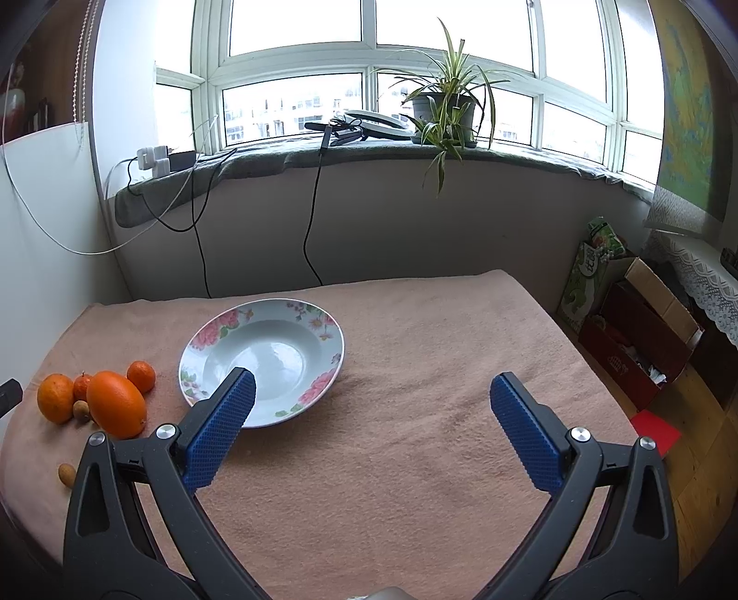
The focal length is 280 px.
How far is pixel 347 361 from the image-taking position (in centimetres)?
29.3

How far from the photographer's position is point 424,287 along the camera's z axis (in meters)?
0.411

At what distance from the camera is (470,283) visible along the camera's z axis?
1.364ft

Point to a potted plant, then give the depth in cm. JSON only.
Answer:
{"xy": [443, 111], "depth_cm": 35.5}

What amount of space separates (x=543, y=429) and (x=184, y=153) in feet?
2.249

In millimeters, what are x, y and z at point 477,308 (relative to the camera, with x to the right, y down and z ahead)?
(143, 22, 364)

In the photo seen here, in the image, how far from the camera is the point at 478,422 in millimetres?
219

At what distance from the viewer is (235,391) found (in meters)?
0.089

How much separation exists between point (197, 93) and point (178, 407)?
1251mm

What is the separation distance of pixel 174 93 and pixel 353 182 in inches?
35.99

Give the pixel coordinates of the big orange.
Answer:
(116,404)

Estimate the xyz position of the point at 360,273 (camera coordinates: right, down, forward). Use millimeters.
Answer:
(-21, -36, 566)

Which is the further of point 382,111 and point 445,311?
point 382,111

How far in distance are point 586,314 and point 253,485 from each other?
819 mm

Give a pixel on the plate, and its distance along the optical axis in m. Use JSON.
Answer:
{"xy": [261, 358], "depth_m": 0.289}

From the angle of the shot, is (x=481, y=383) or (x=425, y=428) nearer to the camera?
(x=425, y=428)

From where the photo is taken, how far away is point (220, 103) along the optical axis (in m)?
0.921

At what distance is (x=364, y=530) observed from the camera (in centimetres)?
14.5

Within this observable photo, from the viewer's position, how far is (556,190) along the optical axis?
1.750ft

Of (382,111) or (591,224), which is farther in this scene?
(382,111)
